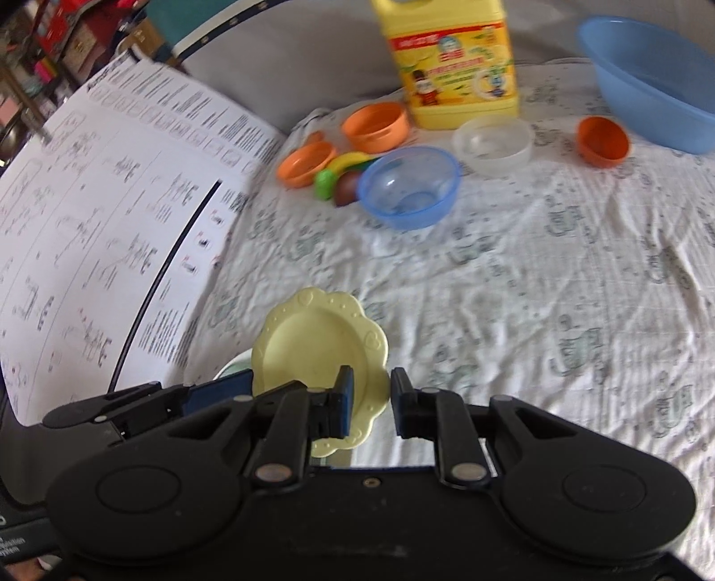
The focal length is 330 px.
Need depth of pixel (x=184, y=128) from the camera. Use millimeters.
507 millimeters
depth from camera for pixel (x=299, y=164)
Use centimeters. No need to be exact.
48 centimeters
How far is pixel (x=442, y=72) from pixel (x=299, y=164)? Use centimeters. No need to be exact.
26 centimeters
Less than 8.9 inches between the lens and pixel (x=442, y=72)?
No
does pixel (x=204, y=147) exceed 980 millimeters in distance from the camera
No
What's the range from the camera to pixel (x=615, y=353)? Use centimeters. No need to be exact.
20 centimeters
